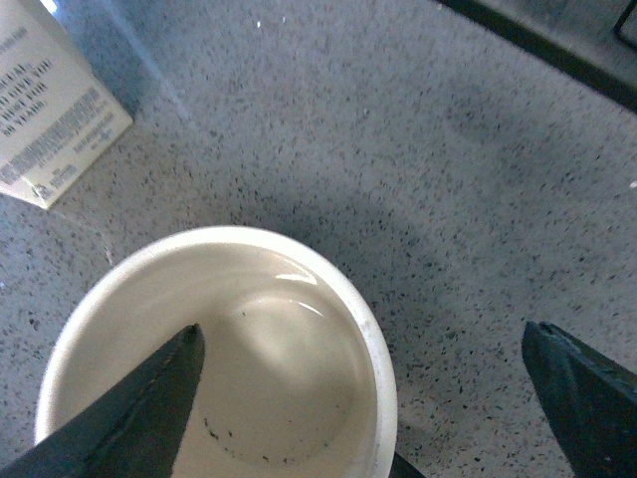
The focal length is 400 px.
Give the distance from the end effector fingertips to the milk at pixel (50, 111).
18.1 centimeters
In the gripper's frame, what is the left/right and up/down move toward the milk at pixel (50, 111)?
left: 13.6 centimeters, then up: 3.1 centimeters
